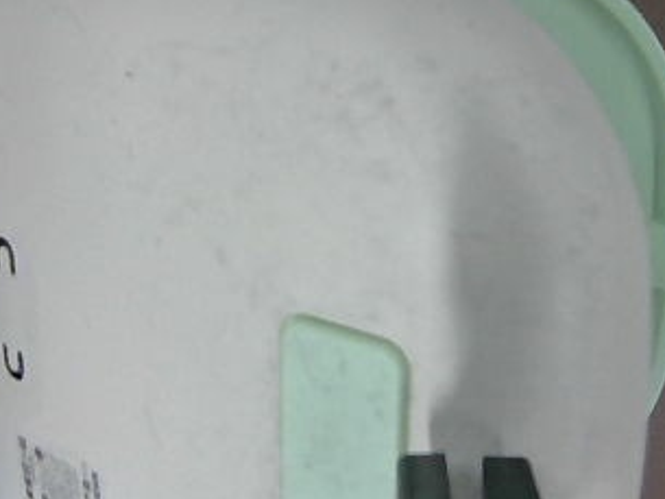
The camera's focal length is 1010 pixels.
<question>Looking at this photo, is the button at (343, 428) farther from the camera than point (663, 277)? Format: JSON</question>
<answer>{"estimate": false}</answer>
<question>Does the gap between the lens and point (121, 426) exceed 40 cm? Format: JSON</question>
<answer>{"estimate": false}</answer>
